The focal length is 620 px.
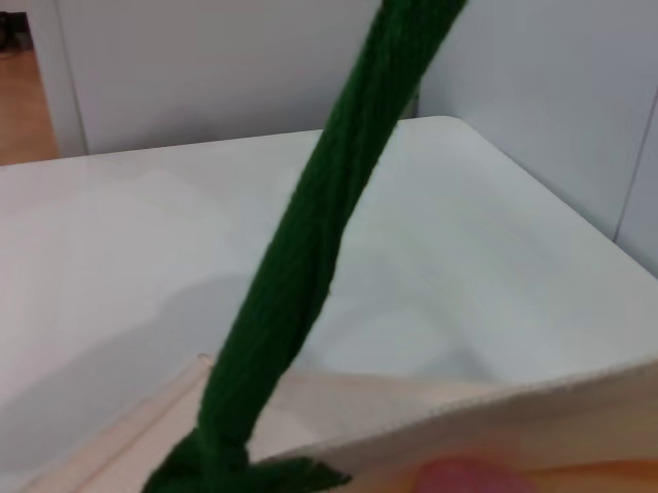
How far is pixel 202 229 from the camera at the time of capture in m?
0.556

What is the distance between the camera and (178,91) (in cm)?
71.6

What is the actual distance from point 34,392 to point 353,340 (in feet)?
0.680

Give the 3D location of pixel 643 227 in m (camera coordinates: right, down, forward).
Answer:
(0.253, -0.017, 0.518)

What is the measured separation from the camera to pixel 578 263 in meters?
0.510

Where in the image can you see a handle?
[320,236]

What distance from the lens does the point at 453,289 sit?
18.92 inches

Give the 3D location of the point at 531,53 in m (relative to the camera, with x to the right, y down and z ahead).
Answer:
(0.197, -0.197, 0.635)

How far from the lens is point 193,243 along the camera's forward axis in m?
0.537

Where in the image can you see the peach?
(468, 478)

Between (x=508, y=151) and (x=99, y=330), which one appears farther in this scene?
(x=508, y=151)

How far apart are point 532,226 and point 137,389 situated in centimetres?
36.0

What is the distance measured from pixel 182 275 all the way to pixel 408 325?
18.5 centimetres

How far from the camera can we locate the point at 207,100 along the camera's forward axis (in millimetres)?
735

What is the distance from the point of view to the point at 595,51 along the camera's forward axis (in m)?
0.542

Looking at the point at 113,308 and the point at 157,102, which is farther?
the point at 157,102

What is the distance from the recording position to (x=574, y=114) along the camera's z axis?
0.582 metres

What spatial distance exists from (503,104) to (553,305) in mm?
311
